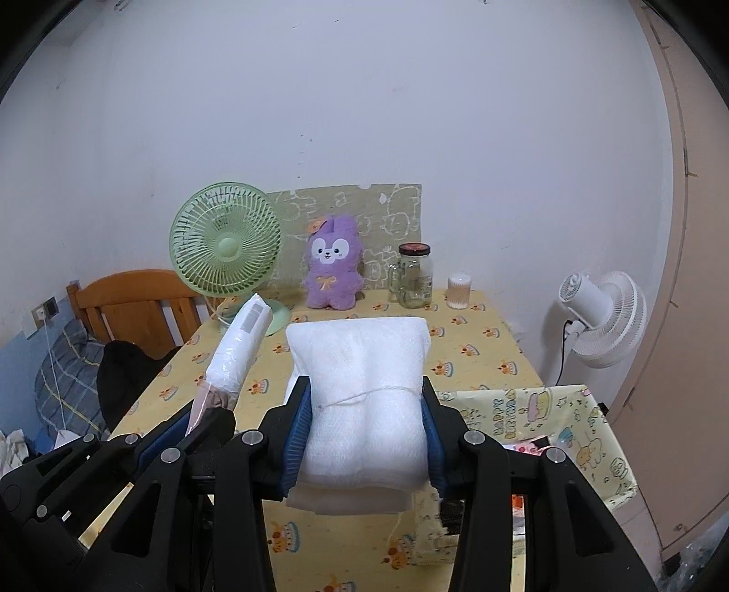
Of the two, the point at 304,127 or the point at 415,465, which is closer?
the point at 415,465

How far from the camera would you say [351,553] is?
0.654ft

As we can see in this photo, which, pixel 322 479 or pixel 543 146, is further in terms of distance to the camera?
pixel 543 146

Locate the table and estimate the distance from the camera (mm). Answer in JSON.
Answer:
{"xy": [478, 346], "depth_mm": 498}

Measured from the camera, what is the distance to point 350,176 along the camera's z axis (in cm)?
63.5

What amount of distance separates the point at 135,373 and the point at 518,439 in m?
1.03

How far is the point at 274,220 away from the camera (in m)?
0.48

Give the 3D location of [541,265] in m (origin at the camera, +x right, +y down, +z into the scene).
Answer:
(0.532, -0.143, 0.705)

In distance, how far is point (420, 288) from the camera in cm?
63.7

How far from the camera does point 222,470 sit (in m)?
0.06

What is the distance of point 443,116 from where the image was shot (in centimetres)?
54.5

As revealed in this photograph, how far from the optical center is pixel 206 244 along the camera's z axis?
424 millimetres

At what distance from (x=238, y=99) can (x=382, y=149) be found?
1.370 ft

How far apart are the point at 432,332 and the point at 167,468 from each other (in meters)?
0.54

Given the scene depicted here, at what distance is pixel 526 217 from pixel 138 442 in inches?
33.49

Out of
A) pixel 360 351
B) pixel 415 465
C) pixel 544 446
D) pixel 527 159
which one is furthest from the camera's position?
pixel 527 159

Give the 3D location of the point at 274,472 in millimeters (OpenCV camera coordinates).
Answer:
(-25, 45, 67)

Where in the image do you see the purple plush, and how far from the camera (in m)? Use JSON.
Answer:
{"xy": [335, 269], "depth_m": 0.636}

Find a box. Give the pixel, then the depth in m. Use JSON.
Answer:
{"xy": [560, 424], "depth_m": 0.259}

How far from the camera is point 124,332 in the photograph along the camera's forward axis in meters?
0.85
